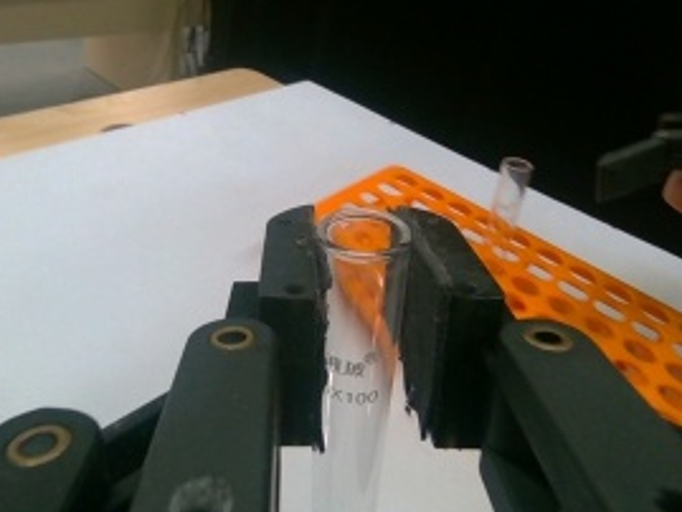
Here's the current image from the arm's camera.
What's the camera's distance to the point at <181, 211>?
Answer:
Approx. 39.8 cm
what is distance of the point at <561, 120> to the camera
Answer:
Approx. 109.6 cm
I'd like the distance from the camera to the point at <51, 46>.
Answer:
Approx. 226.9 cm
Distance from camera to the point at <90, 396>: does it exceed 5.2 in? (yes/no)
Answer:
Yes
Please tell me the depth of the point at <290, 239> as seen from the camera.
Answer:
Approx. 9.8 cm
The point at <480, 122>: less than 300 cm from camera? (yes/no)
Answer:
Yes
